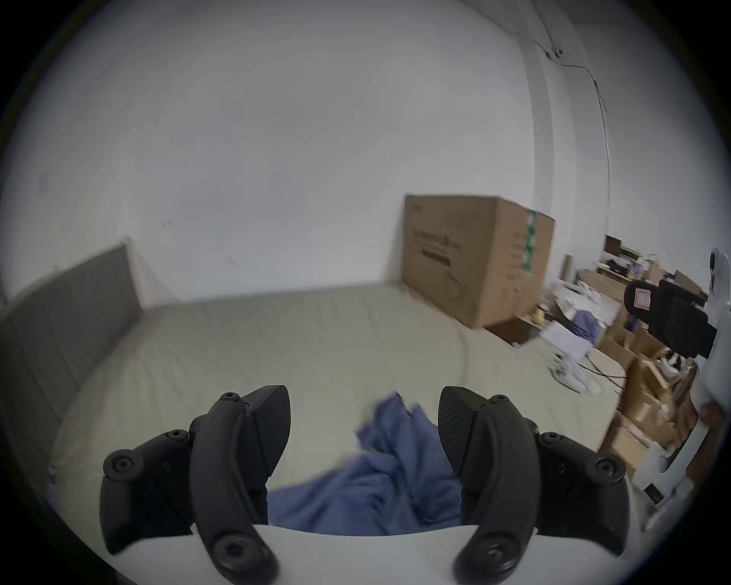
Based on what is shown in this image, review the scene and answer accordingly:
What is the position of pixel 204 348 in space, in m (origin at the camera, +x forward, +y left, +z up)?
(0.515, 0.480, -0.164)

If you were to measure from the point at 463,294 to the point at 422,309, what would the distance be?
184 mm

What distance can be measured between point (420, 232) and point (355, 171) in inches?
17.55

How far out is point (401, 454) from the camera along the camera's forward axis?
0.309m

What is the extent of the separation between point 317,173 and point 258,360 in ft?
2.772

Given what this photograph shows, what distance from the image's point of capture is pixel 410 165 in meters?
1.038

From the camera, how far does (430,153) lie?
1039mm

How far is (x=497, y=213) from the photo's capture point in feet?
1.984

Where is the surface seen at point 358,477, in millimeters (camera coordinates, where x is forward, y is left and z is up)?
(272, 12, -301)

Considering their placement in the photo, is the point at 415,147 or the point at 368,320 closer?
the point at 368,320

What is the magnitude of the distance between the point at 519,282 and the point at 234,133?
4.644ft

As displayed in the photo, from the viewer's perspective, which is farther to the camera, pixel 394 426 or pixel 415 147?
pixel 415 147

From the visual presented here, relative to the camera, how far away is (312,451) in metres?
0.313

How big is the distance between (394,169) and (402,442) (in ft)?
3.810

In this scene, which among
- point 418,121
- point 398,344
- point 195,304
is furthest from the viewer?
point 418,121

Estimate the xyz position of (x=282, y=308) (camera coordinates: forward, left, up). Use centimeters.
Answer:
(80.1, 32.3, -5.7)

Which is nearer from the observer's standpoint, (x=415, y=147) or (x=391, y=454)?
(x=391, y=454)

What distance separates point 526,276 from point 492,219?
36.0 cm

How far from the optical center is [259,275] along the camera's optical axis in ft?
3.268

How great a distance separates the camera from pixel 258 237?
3.035ft

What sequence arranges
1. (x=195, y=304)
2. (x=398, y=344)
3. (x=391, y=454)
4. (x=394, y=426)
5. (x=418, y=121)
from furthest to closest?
(x=418, y=121) → (x=195, y=304) → (x=398, y=344) → (x=394, y=426) → (x=391, y=454)

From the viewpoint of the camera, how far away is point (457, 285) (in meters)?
0.832

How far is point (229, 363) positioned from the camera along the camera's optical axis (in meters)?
0.484
